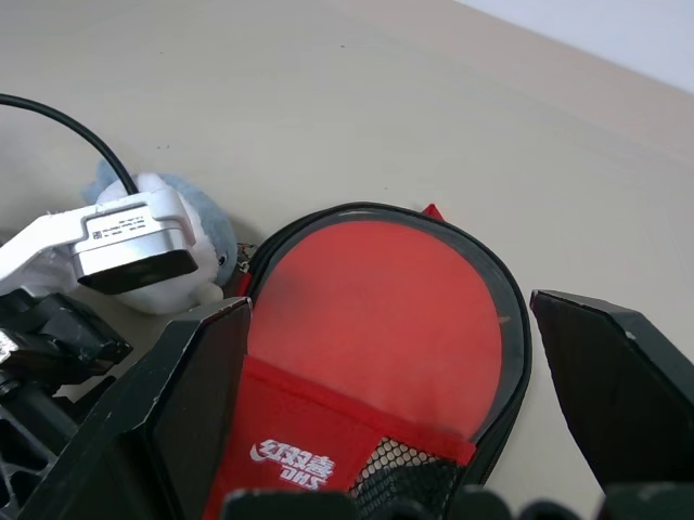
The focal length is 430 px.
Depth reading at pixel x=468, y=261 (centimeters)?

28.4 centimetres

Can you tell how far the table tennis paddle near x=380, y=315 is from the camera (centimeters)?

25.6 centimetres

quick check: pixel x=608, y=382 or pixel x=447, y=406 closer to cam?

Pixel x=608, y=382

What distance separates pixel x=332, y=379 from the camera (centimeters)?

22.9 centimetres

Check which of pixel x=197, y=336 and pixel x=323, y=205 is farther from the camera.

Pixel x=323, y=205

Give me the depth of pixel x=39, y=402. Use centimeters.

13.7 centimetres

